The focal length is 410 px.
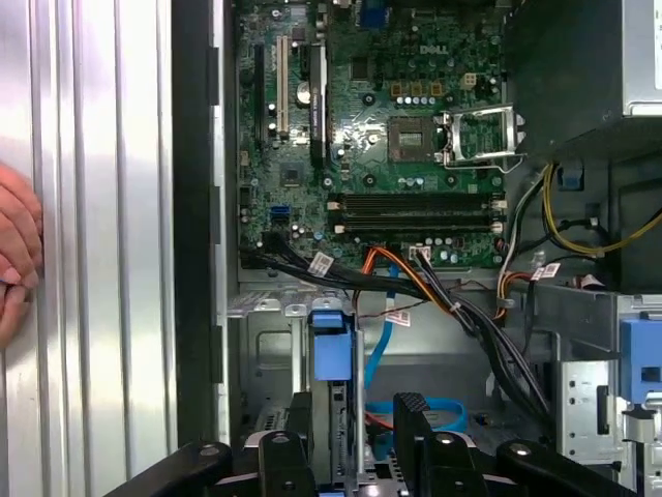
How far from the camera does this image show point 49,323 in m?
0.390

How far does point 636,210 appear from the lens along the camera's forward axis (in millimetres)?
358

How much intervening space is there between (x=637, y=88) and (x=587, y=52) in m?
0.050

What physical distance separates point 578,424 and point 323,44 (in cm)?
30.6

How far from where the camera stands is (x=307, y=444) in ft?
0.350

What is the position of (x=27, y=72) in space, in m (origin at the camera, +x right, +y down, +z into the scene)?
(-0.289, -0.173, 0.390)

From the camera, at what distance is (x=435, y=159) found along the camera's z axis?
0.378 meters

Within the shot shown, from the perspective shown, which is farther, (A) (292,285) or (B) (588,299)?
(A) (292,285)

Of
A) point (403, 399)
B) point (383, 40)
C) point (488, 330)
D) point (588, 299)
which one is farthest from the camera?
point (383, 40)

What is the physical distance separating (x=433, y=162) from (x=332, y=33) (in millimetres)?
151

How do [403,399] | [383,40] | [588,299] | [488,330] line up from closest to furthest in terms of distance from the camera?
[403,399]
[588,299]
[488,330]
[383,40]

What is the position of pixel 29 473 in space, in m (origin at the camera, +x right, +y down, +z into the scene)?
(-0.287, 0.212, 0.391)

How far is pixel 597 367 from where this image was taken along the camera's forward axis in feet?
0.775

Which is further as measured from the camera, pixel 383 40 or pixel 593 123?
pixel 383 40

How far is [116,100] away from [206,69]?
0.743 ft

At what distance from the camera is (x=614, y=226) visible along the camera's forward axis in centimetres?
38.7

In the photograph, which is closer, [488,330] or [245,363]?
[488,330]

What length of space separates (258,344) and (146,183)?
187 mm

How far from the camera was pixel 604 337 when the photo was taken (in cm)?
24.9

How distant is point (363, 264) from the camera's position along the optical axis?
0.376 metres

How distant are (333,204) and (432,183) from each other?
97mm

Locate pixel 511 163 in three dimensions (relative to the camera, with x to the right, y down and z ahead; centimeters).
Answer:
(16.7, -8.2, 37.2)

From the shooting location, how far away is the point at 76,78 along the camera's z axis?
0.393 metres
